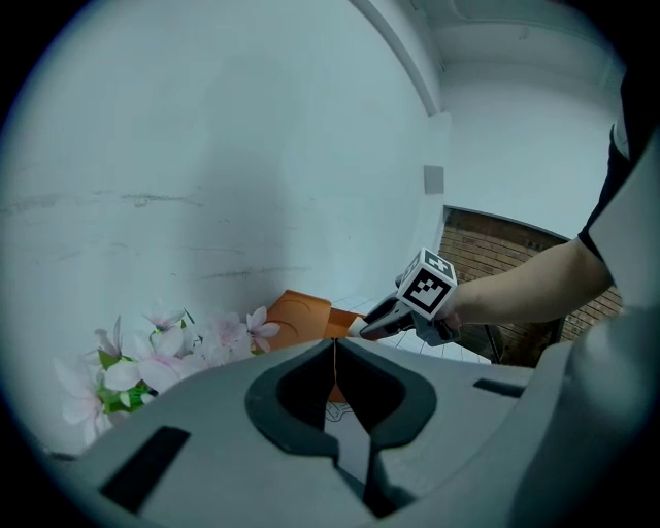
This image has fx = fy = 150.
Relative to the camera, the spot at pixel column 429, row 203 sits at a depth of 106 cm.
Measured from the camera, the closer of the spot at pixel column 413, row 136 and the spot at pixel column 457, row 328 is the spot at pixel column 457, row 328.
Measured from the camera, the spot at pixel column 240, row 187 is 28 cm away.
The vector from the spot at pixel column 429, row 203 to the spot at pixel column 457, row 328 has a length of 117 cm.
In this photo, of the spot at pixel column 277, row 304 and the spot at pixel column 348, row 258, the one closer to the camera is the spot at pixel column 277, row 304.
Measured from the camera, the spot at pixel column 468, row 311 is 19 cm away.
